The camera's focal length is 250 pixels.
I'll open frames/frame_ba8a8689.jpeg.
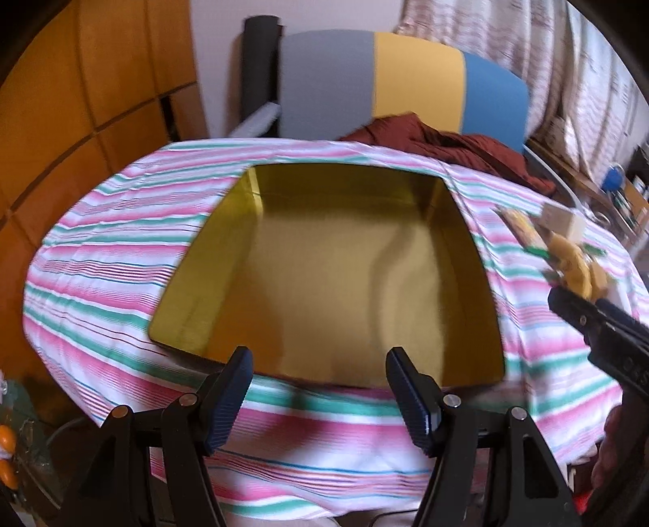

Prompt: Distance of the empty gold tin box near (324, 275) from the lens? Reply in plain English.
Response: The empty gold tin box near (324, 275) sits about 255 mm away.

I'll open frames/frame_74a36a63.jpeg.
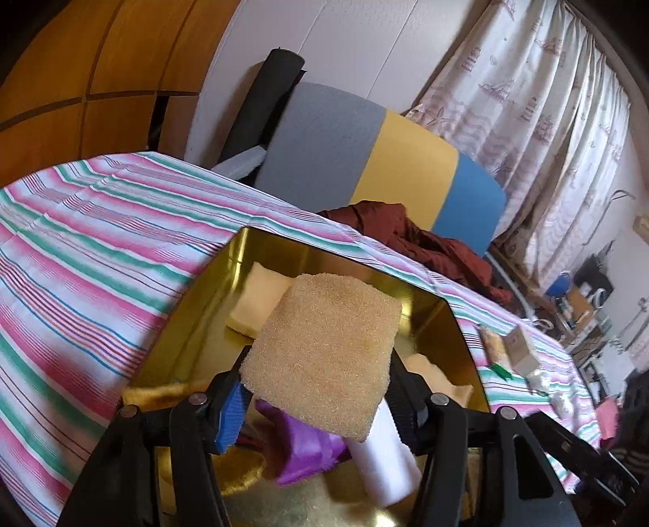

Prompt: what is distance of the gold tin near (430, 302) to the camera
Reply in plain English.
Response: 299 mm or so.

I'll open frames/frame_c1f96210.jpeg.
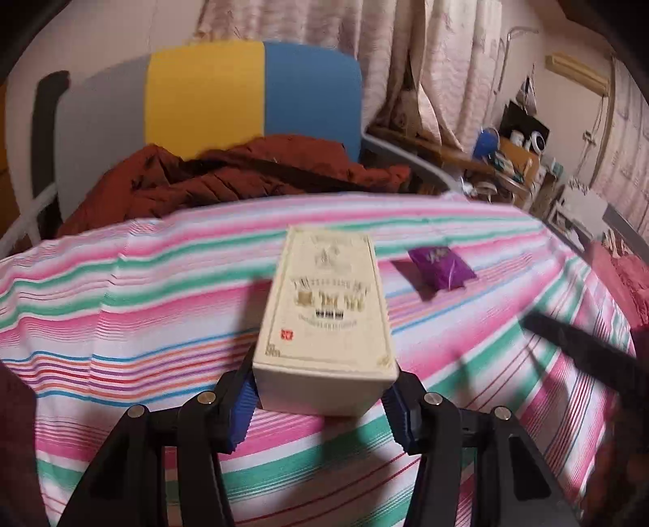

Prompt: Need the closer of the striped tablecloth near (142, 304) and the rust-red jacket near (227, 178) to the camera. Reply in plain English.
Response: The nearer one is the striped tablecloth.

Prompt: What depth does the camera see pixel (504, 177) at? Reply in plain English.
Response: Around 1174 mm.

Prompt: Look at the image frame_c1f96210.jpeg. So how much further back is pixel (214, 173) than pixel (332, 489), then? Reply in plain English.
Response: 252 mm farther.

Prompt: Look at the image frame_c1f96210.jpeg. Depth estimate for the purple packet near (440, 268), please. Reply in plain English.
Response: It's roughly 186 mm from the lens.

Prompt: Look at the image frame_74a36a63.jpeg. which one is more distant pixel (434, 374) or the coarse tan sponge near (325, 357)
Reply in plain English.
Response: My answer is pixel (434, 374).

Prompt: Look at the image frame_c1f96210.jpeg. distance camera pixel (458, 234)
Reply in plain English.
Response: That's 290 mm.

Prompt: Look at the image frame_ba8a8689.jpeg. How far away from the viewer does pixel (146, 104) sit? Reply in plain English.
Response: It's roughly 597 mm from the lens.

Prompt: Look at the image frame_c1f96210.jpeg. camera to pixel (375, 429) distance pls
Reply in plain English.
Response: About 110 mm from the camera.

